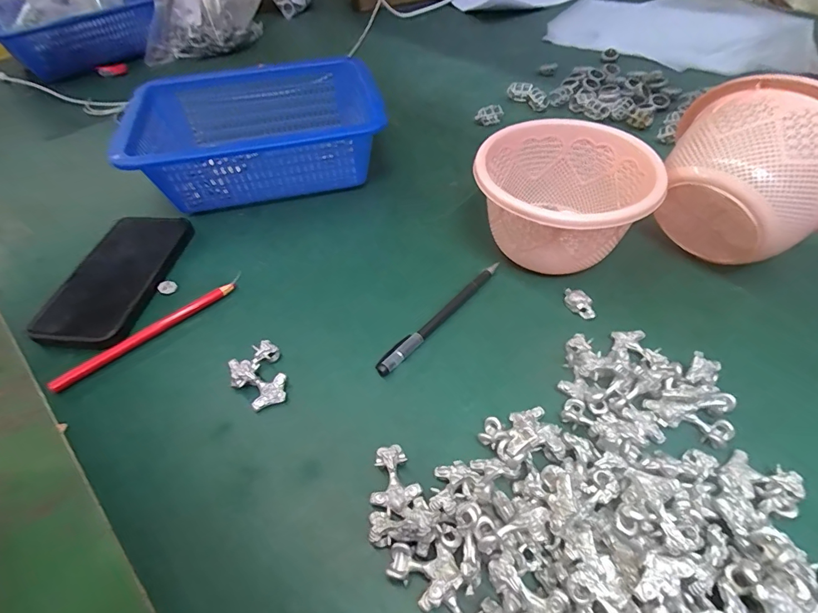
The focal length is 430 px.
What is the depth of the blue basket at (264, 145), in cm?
49.4
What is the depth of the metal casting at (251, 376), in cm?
32.3
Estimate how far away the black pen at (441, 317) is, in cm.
36.5
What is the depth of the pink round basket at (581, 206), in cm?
39.0
